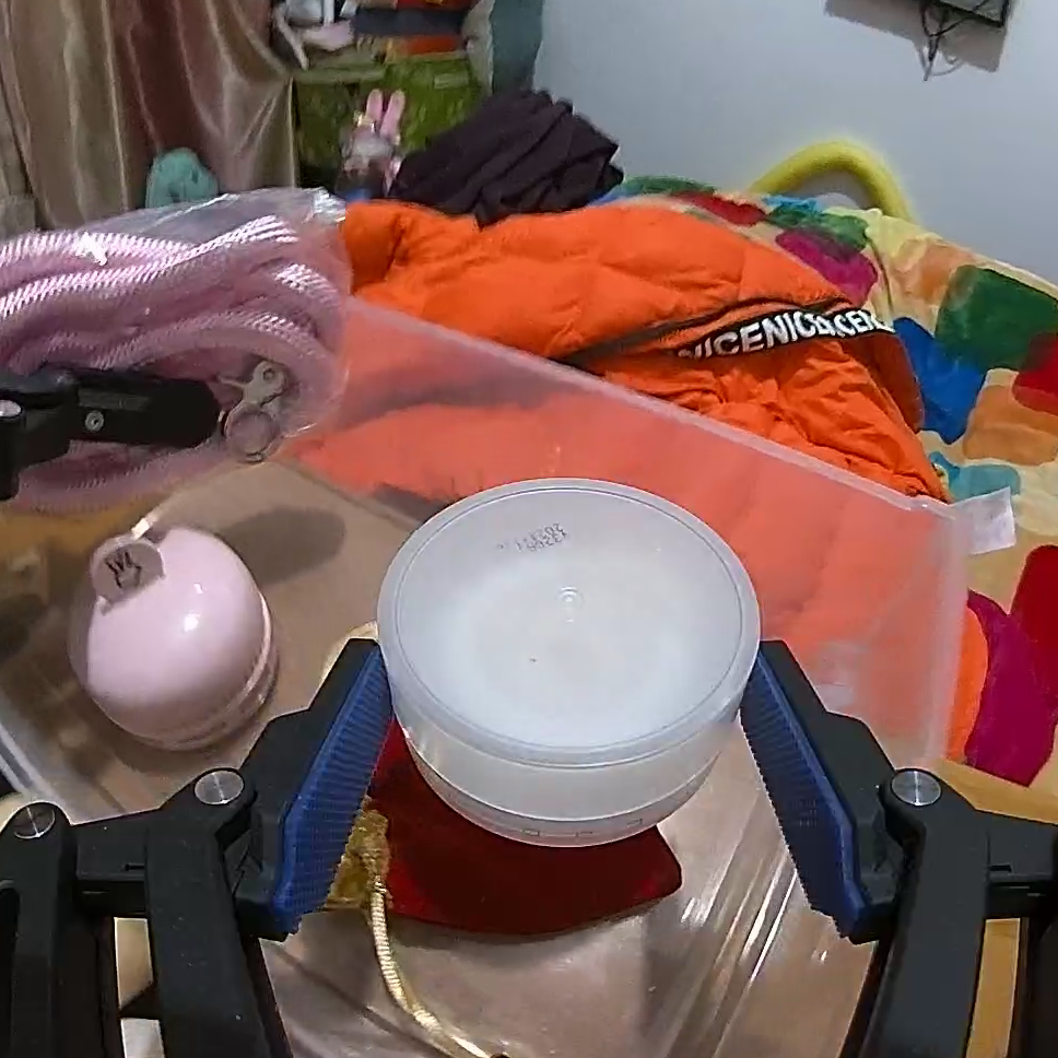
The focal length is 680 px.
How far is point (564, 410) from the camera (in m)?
0.18
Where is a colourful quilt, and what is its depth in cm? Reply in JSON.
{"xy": [1043, 404], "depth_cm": 55.4}
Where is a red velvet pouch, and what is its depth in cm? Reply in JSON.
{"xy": [454, 872], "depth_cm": 13.3}
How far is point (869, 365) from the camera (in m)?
0.37
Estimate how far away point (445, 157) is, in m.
0.89
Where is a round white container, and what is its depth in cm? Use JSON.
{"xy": [569, 636], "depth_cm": 10.7}
